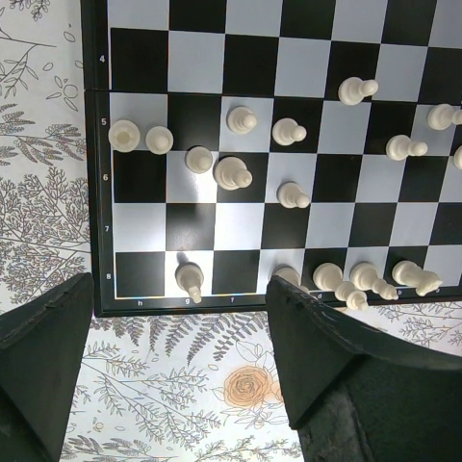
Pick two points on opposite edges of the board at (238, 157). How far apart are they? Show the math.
Actual size ≈ 23.8 cm
Opposite edges: (89, 157), (451, 157)
Apparent size = 451 - 89 = 362 px
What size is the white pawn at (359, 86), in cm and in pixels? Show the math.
Actual size ≈ 2.0 cm
Opposite edges: (340, 98), (371, 80)
Apparent size = √((371 - 340)² + (98 - 80)²) = 36 px
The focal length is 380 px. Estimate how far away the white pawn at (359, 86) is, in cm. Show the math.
Distance = focal length × actual size / apparent size = 380 × 2.0 / 36 = 21.1 cm
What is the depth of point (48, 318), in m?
0.100
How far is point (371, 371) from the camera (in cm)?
6.6
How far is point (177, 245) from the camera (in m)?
0.242
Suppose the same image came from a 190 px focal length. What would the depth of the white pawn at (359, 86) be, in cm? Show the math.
Distance = focal length × actual size / apparent size = 190 × 2.0 / 36 = 10.6 cm
